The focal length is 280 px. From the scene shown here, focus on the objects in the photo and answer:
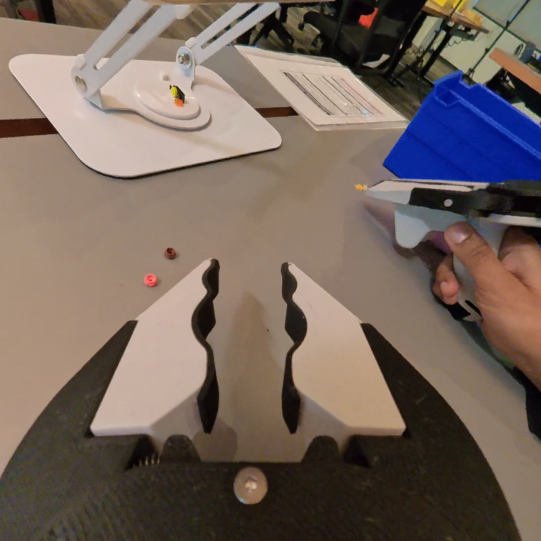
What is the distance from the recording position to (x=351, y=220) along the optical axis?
31.5 centimetres

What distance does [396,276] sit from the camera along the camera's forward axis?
0.286 m

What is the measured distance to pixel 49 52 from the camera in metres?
0.281

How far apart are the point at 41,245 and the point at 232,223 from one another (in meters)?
0.133

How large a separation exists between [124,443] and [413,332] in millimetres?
247

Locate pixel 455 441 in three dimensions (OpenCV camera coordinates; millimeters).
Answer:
(40, 38, 60)

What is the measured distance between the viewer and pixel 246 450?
0.142 m

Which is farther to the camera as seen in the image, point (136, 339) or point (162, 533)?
point (136, 339)

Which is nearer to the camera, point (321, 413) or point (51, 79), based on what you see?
point (321, 413)

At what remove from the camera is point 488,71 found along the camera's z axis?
4.696 meters

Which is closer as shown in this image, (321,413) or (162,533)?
(162,533)

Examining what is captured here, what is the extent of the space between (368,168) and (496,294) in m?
0.239

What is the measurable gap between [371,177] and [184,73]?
0.261 meters

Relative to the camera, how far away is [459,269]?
26.4 centimetres

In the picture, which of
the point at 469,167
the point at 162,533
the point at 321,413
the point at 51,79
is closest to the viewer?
the point at 162,533

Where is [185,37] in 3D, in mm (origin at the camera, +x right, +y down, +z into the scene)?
(-612, -1642, 2138)

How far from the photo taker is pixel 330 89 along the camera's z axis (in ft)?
1.744

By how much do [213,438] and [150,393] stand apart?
93 millimetres

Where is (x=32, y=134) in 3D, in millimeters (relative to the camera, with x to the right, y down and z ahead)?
(-182, -102, 215)

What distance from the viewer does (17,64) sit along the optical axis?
246 mm

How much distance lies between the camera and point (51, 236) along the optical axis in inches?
6.72

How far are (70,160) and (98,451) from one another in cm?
23.0

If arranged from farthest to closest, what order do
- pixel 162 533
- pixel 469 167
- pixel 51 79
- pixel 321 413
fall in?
pixel 469 167 → pixel 51 79 → pixel 321 413 → pixel 162 533
